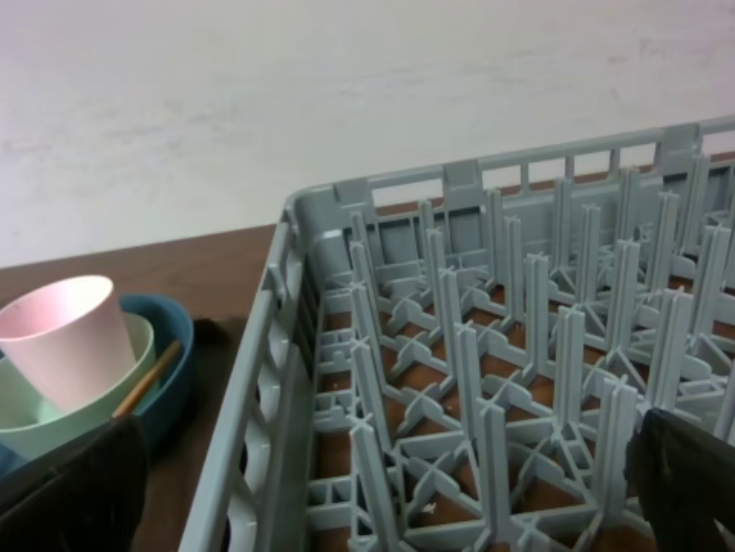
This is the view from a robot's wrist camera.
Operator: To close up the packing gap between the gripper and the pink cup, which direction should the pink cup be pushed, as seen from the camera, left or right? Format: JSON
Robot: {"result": "right"}
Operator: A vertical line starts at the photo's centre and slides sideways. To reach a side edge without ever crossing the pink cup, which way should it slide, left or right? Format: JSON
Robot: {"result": "right"}
